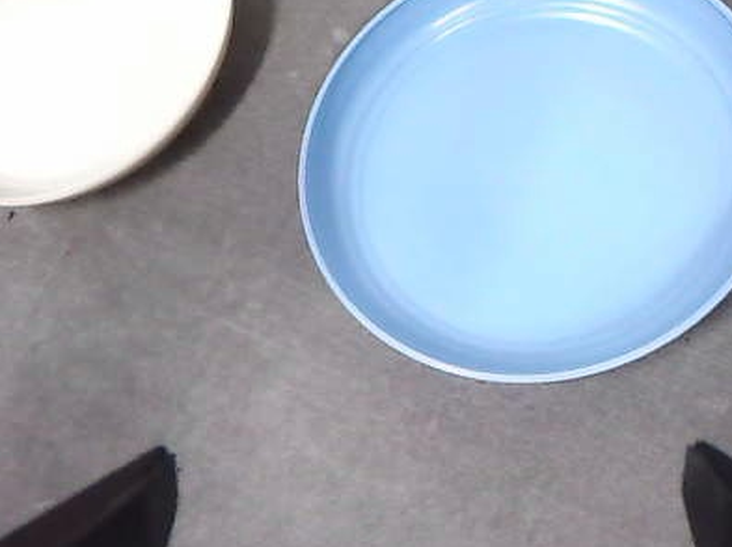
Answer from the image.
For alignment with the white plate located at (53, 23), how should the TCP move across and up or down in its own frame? 20.1cm to the left; 3.3cm up.
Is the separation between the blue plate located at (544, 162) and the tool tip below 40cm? Yes.
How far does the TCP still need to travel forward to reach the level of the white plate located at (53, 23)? 36.3cm.
